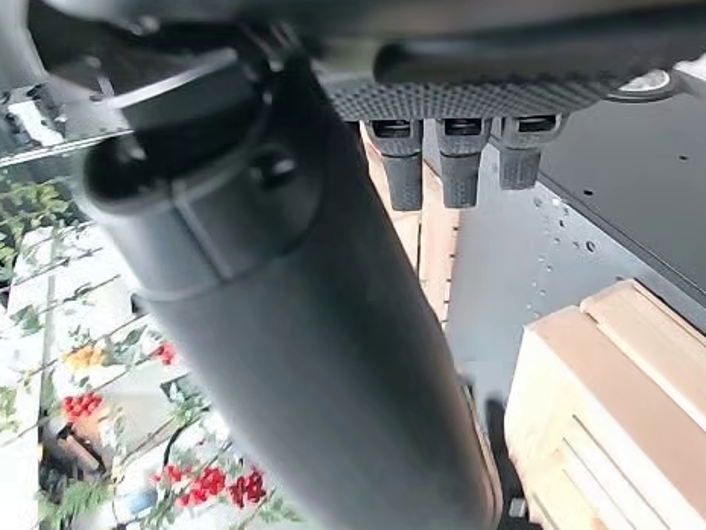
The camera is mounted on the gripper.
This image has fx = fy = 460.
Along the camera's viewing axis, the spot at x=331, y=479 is 7 centimeters out.
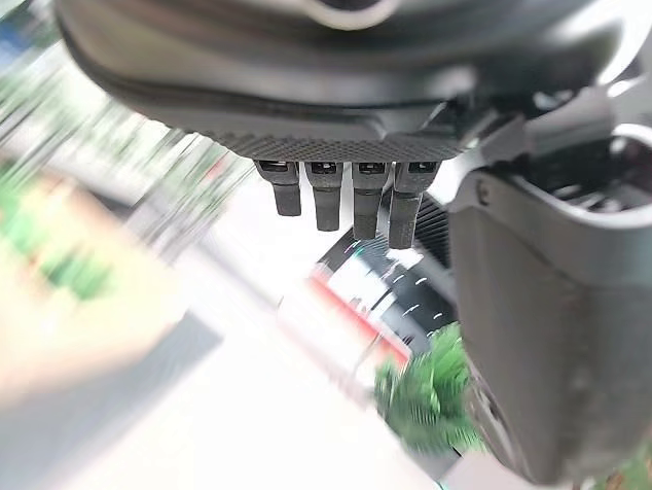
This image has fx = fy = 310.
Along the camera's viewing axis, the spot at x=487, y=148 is 6 centimeters out.
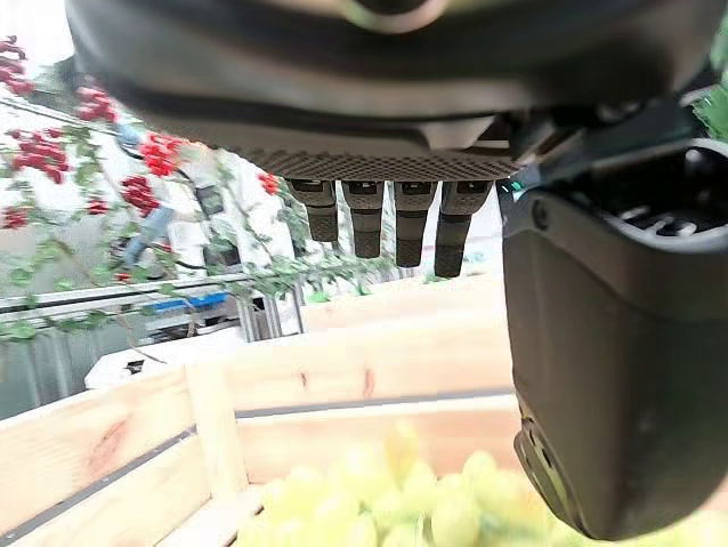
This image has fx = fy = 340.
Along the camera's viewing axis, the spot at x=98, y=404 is 30 centimeters out.
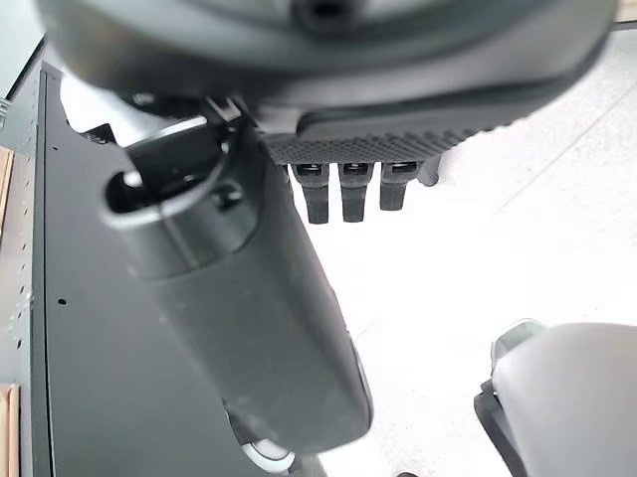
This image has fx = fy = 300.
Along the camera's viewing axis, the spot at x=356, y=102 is 5 centimeters out.
